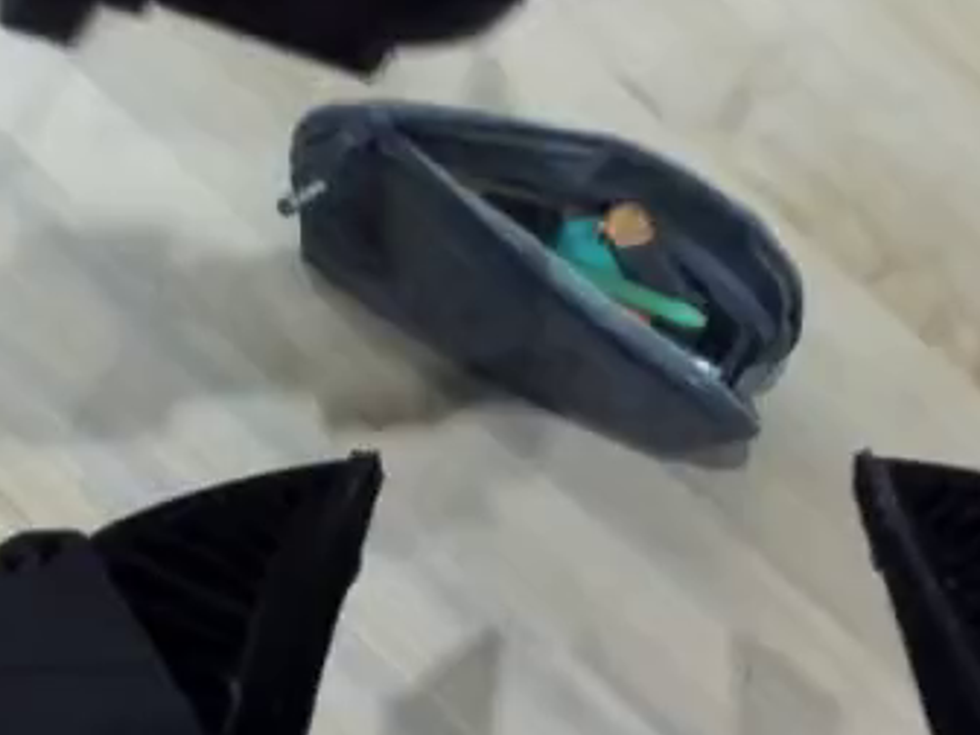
Prompt: Whats the length of the bag at (453, 196)
(Unit: cm)
Response: ~23.4 centimeters

Prompt: teleop here, will the bag at (453, 196) fit between the pads at 5 centimeters open? Write 1 for yes and 0 for no.
Response: 0

Prompt: What's the distance from my viewpoint to the bag at (453, 196)? (Unit: cm)
Response: ~42.2 centimeters

